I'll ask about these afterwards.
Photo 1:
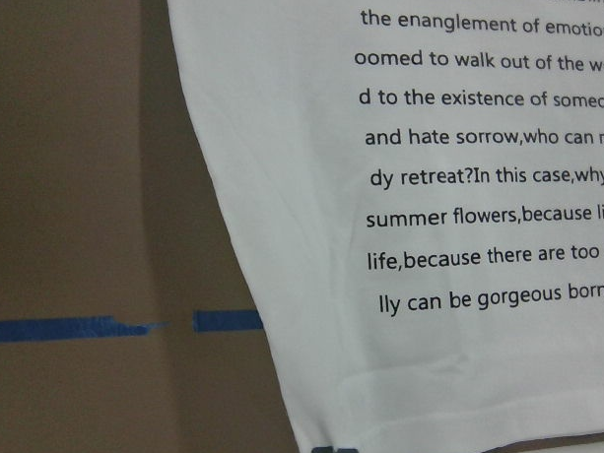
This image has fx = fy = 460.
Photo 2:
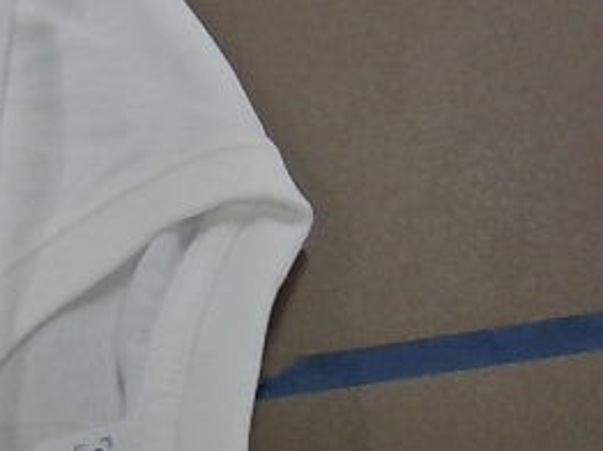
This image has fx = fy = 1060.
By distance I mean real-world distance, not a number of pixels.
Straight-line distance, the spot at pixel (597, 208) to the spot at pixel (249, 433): 107 mm.
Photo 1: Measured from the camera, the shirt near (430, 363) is 239 mm away.
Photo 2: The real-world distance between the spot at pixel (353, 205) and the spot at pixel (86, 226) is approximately 70 mm.
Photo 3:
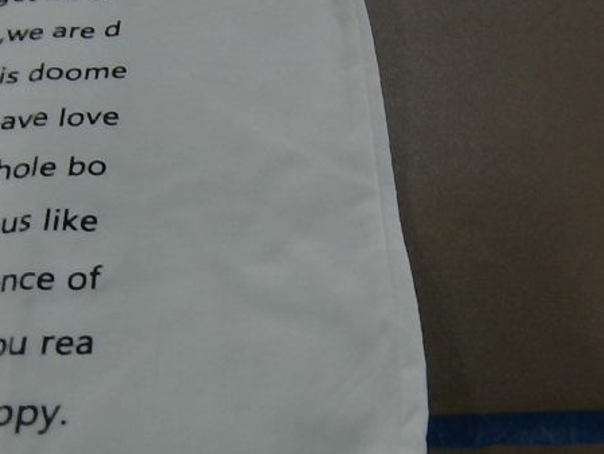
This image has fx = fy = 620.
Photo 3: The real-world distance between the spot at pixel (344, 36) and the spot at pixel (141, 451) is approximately 175 mm.
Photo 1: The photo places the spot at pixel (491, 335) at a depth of 245 mm.
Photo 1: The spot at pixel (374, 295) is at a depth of 236 mm.
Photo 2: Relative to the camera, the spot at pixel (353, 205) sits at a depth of 286 mm.
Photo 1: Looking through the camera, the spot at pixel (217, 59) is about 232 mm away.
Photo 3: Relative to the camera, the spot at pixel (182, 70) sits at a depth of 251 mm.
